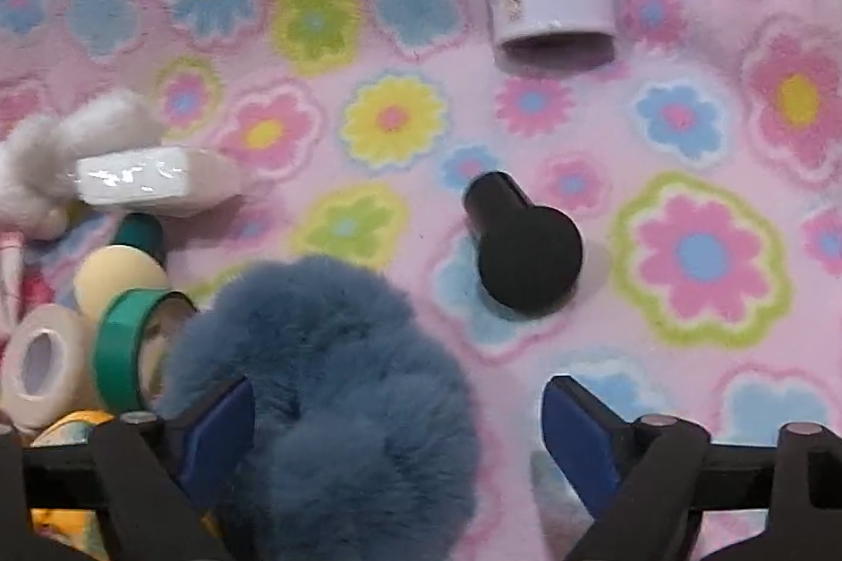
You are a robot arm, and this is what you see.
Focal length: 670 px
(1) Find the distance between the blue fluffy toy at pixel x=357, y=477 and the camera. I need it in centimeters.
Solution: 15.7 cm
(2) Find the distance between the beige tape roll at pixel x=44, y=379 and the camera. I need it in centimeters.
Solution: 22.0 cm
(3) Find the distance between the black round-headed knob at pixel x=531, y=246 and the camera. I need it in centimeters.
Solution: 22.6 cm
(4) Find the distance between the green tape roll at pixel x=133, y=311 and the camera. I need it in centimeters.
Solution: 20.7 cm
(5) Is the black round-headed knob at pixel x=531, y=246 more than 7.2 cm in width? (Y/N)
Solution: N
